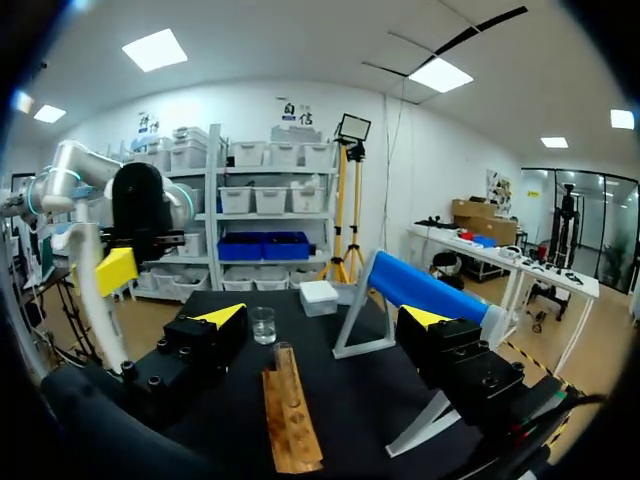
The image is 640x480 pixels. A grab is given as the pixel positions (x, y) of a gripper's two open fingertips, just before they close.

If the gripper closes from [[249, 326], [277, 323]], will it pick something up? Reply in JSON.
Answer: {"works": true}

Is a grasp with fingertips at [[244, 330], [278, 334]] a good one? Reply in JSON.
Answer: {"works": false, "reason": "misses"}

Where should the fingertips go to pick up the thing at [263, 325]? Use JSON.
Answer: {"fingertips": [[248, 323], [278, 320]]}

